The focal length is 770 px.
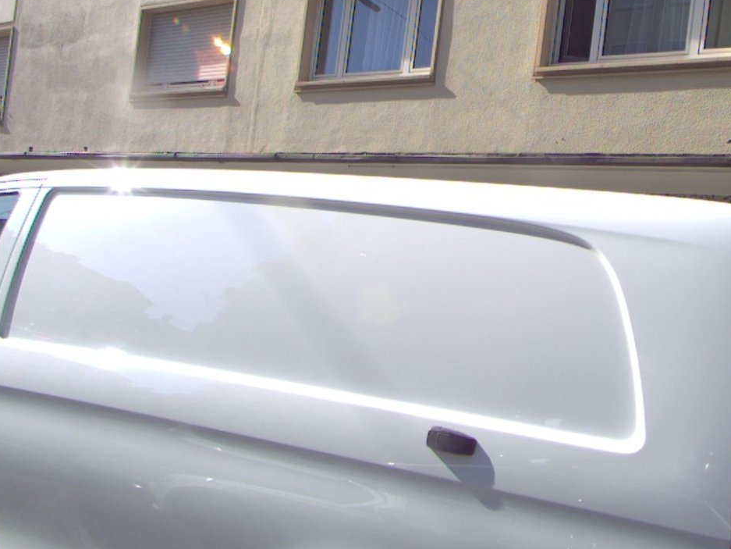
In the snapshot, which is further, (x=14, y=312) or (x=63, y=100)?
(x=63, y=100)

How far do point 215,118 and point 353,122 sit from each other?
262 centimetres

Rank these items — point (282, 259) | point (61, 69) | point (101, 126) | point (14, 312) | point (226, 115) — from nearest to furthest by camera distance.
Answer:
point (282, 259), point (14, 312), point (226, 115), point (101, 126), point (61, 69)

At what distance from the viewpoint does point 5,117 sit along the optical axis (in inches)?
614

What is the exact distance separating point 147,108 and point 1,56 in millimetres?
5334

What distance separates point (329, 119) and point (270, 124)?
3.45ft

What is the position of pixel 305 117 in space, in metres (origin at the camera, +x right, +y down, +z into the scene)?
(-0.77, -2.03, 10.79)

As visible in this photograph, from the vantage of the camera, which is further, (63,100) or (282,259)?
(63,100)

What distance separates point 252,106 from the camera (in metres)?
11.5

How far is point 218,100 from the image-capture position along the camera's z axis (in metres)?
12.0

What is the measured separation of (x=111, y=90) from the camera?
13661 mm

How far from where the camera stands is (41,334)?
2.85m

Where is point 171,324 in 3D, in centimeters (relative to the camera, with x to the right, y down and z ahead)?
(-59, 15, 248)

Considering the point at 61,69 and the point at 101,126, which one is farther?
the point at 61,69

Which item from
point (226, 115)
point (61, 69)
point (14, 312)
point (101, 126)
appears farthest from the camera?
point (61, 69)

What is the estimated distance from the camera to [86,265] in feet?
9.26

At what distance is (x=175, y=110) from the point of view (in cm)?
1253

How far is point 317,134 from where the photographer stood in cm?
1060

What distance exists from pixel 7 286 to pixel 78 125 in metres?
11.9

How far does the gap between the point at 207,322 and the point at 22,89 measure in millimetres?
14586

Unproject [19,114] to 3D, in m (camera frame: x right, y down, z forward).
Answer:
(-6.25, -2.79, 15.33)

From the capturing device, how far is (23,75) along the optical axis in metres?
15.4

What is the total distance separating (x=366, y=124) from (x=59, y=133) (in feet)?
22.6
